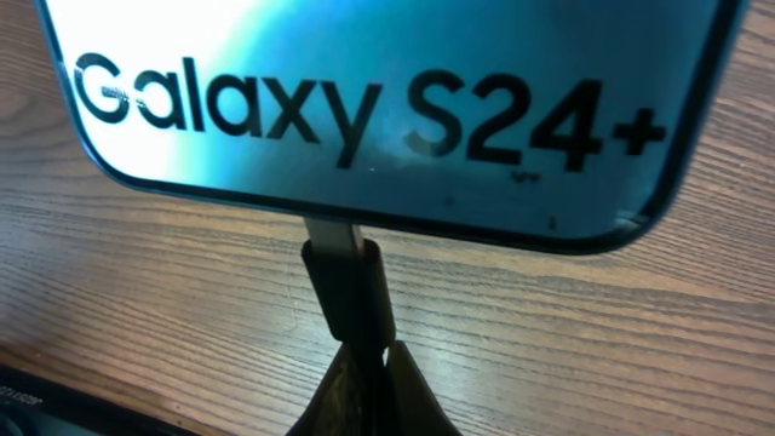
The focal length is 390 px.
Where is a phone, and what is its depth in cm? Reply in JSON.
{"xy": [488, 121], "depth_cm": 4.4}
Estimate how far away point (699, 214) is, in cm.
20.3
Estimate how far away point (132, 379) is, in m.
0.284
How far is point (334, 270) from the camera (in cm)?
6.9
